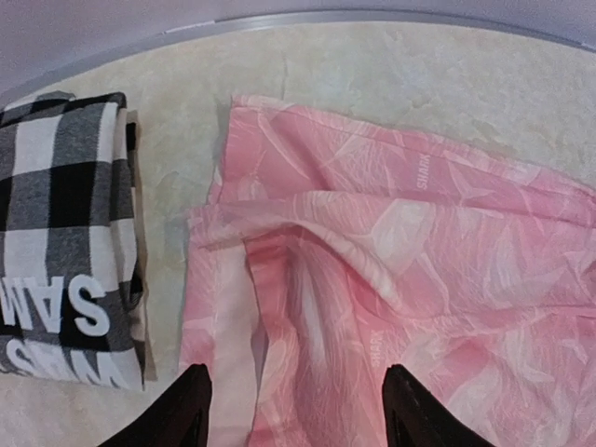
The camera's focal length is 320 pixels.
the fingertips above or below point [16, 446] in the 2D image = Above.
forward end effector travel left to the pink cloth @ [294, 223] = 11.0 cm.
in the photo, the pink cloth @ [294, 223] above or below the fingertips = Above.
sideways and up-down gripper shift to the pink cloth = Left by 0.1 cm; up by 0.4 cm.
